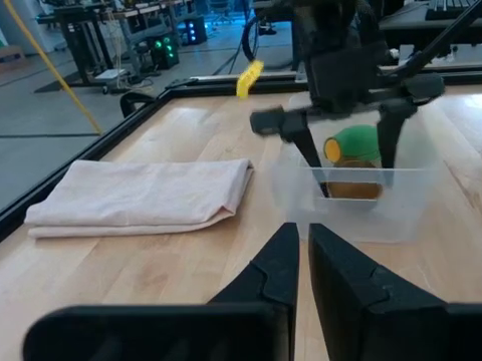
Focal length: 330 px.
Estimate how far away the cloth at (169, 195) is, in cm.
37.4
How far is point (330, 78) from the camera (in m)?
0.27
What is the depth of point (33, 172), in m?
2.19
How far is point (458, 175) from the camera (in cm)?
36.9
